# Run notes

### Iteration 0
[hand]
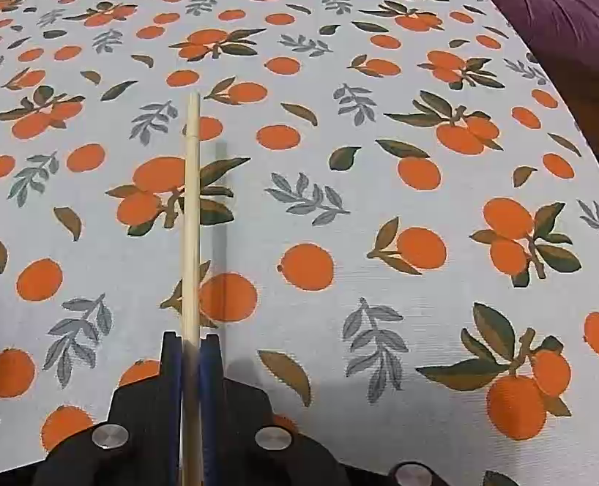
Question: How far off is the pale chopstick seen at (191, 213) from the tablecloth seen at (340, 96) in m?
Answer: about 0.132 m

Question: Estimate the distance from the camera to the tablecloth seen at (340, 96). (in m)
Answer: about 0.245 m

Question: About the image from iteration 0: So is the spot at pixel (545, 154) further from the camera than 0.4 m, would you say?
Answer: no


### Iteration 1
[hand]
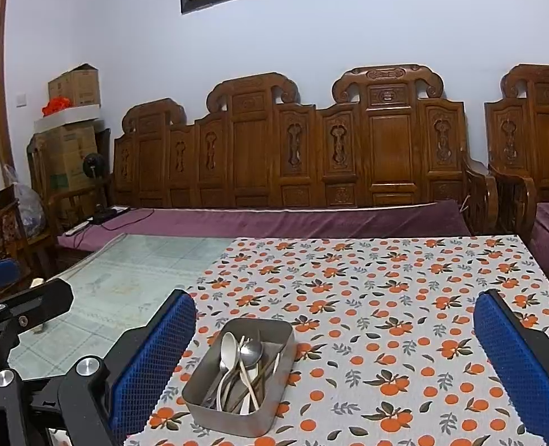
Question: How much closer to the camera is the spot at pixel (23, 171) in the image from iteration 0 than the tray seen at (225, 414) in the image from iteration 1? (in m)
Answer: 0.192 m

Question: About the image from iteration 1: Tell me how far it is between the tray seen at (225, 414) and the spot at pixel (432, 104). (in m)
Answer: about 1.472 m

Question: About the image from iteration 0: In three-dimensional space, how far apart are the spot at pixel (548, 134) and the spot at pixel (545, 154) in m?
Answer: about 0.023 m

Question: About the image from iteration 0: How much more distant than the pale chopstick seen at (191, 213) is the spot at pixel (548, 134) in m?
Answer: about 0.089 m

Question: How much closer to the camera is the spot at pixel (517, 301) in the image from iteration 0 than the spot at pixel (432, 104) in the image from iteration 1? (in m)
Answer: 1.200 m

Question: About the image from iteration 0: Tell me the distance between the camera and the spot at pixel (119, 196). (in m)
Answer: about 0.192 m

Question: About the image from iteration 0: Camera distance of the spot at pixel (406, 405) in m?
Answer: about 0.145 m

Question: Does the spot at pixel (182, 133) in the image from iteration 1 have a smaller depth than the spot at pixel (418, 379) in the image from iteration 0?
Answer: no

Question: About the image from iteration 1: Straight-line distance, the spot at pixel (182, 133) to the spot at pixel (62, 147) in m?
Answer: about 0.830 m

